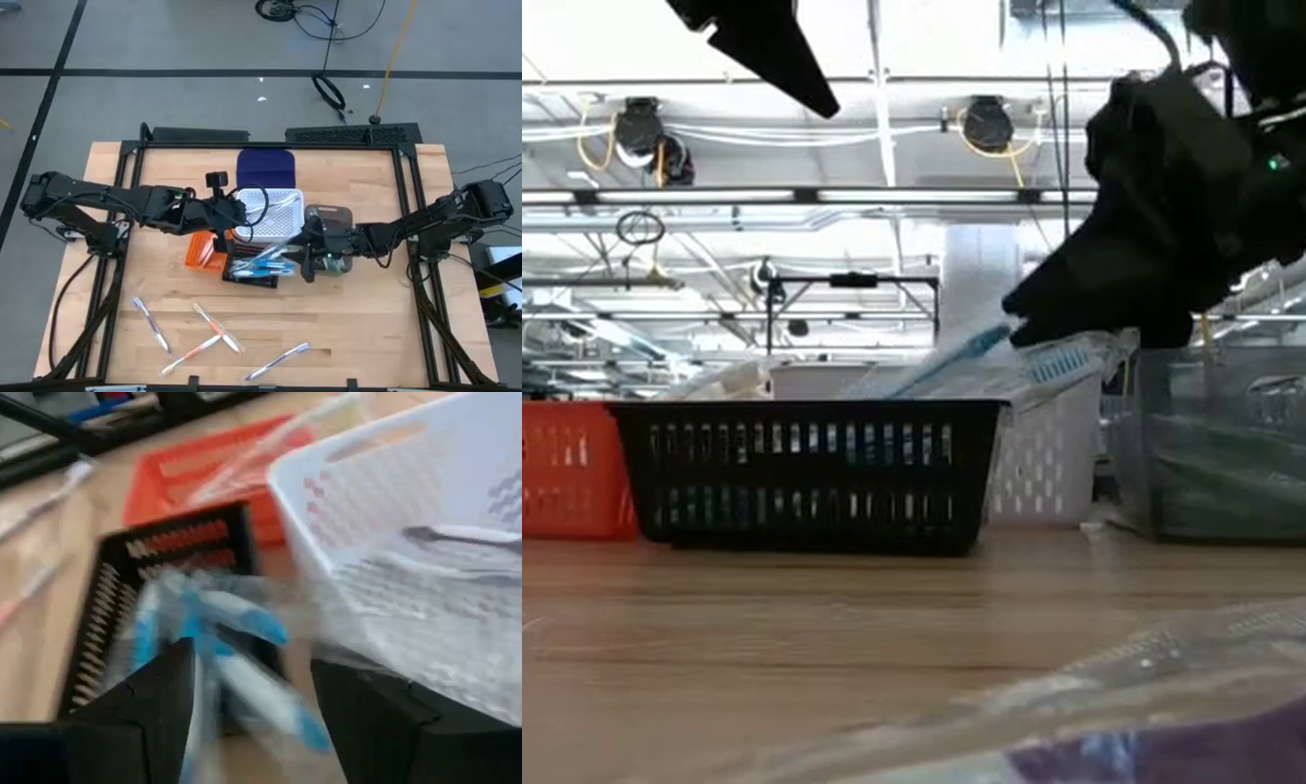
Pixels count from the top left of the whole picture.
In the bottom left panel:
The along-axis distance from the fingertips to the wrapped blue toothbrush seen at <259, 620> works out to 4.8 cm.
